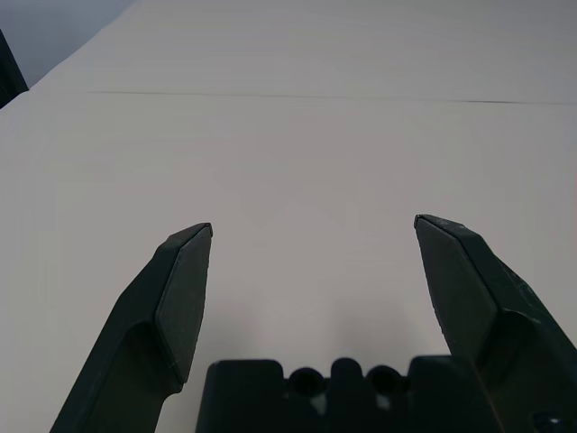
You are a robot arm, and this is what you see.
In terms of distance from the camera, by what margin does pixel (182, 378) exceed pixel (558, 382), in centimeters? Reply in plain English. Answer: My estimate is 2.2 cm.
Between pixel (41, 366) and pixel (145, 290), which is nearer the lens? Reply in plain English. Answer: It's pixel (145, 290).
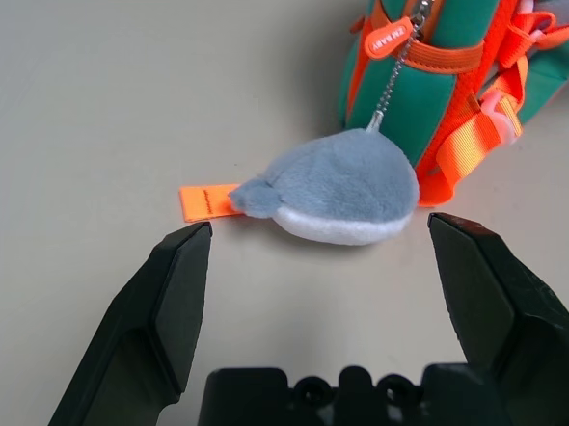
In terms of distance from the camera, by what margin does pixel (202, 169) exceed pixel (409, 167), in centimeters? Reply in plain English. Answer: My estimate is 4.0 cm.
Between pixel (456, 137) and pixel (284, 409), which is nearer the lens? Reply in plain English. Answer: It's pixel (284, 409).
